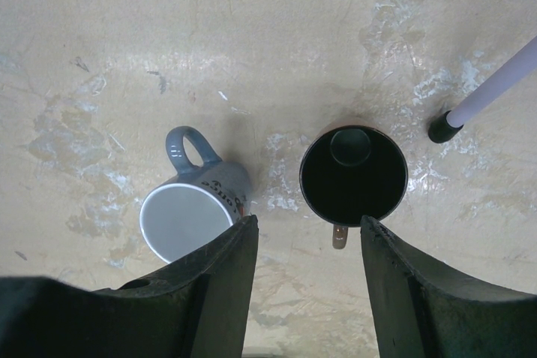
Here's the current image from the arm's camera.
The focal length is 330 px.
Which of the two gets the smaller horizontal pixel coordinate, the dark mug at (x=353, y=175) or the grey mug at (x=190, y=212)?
the grey mug
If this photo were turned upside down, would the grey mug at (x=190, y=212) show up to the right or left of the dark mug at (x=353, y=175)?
right
